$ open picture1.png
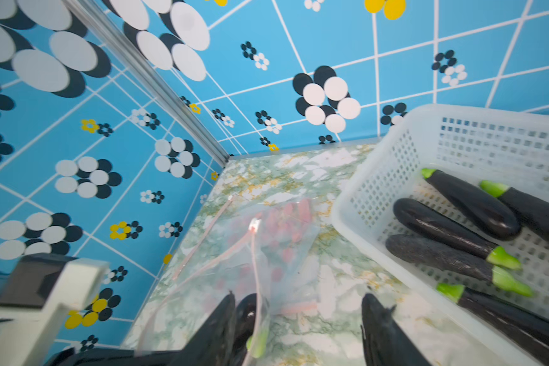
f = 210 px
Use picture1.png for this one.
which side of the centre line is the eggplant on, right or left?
Right
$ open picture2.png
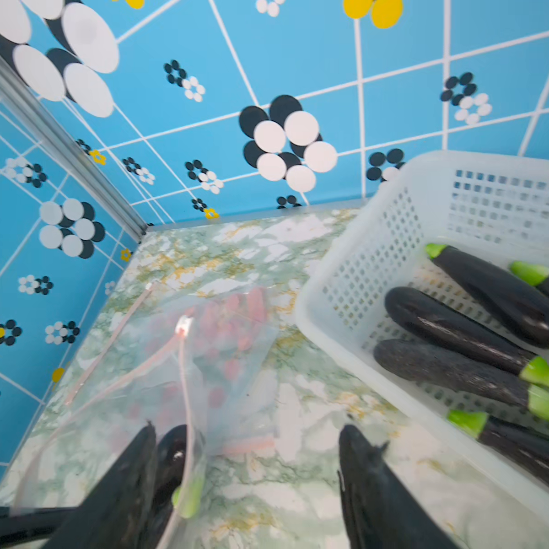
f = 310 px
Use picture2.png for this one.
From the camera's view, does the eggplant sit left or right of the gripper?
Right
